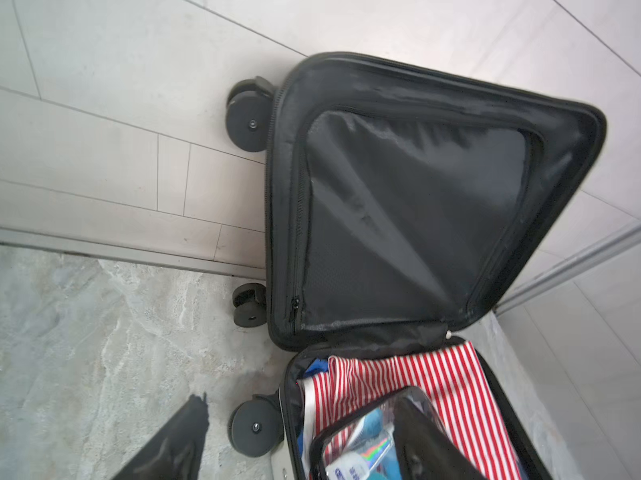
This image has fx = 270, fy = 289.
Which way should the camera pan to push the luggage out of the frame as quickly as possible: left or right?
left

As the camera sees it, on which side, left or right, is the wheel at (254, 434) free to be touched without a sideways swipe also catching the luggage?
left

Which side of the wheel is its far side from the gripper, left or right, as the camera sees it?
left

